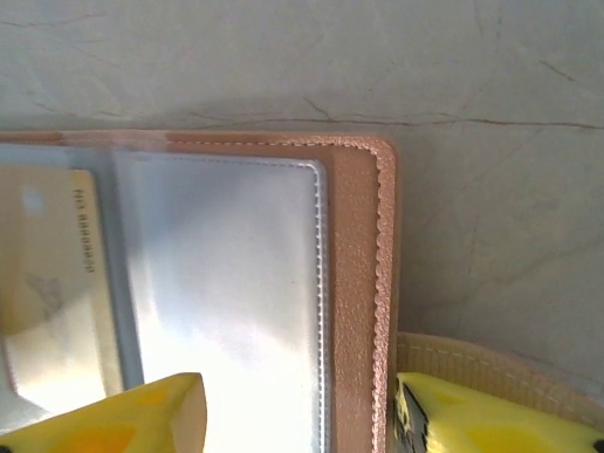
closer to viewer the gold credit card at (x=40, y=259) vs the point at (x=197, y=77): the point at (x=197, y=77)
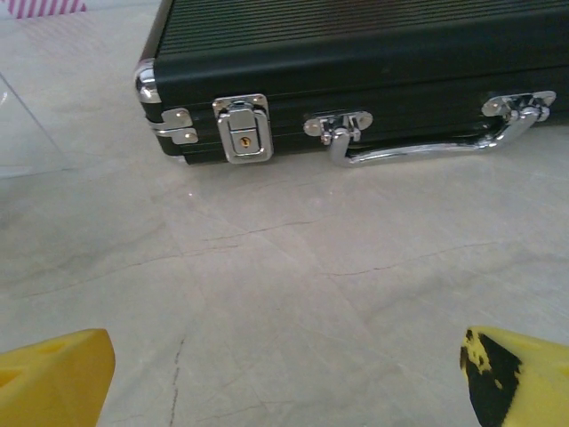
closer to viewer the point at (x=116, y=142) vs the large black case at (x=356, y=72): the large black case at (x=356, y=72)
